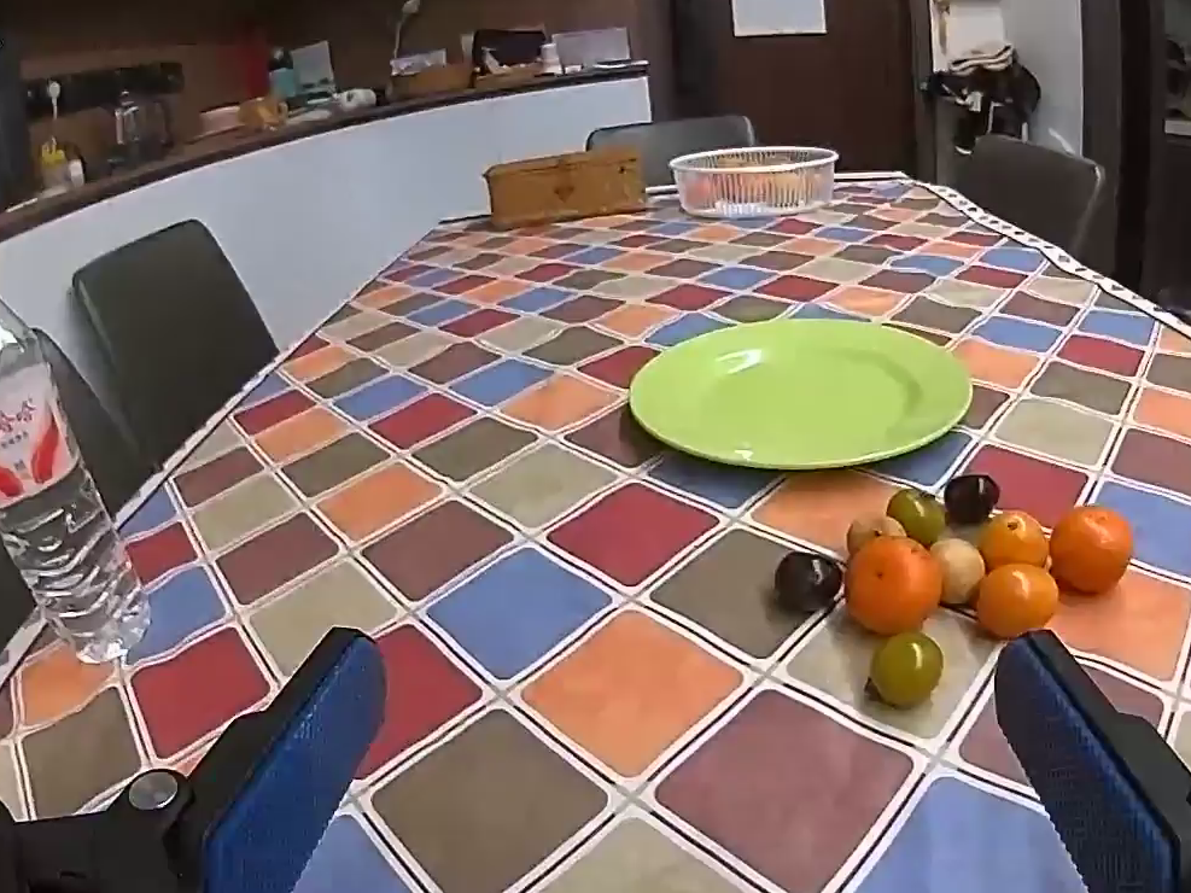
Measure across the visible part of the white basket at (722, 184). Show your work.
Physical span ≈ 23.5 cm
Edges: (675, 185), (832, 178)
Span in pixels = sqrt((832 - 675)^2 + (185 - 178)^2) = 157 px
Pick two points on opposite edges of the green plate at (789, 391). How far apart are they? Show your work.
Physical span ≈ 21.9 cm
Edges: (630, 394), (970, 394)
Span in pixels = 970 - 630 = 340 px
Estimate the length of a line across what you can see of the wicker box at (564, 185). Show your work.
Physical span ≈ 24.0 cm
Edges: (488, 196), (640, 176)
Span in pixels = sqrt((640 - 488)^2 + (196 - 176)^2) = 153 px
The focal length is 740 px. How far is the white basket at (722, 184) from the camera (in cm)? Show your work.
Distance from the camera = focal length * physical span / span in pixels = 740 * 23.5 / 157 = 110.8 cm
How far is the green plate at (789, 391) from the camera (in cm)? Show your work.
Distance from the camera = focal length * physical span / span in pixels = 740 * 21.9 / 340 = 47.7 cm
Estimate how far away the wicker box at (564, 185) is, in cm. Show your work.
Distance from the camera = focal length * physical span / span in pixels = 740 * 24.0 / 153 = 116.1 cm
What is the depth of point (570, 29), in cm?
211.6
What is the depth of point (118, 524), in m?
0.40
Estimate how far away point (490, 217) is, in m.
1.11
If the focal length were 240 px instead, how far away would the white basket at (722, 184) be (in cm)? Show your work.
Distance from the camera = focal length * physical span / span in pixels = 240 * 23.5 / 157 = 35.9 cm
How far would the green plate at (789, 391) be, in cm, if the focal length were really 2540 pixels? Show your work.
Distance from the camera = focal length * physical span / span in pixels = 2540 * 21.9 / 340 = 163.6 cm
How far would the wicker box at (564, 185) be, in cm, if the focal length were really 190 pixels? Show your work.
Distance from the camera = focal length * physical span / span in pixels = 190 * 24.0 / 153 = 29.8 cm
